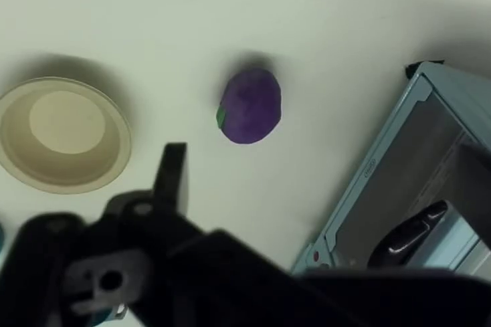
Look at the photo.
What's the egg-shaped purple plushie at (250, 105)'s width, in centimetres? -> 6.5 cm.
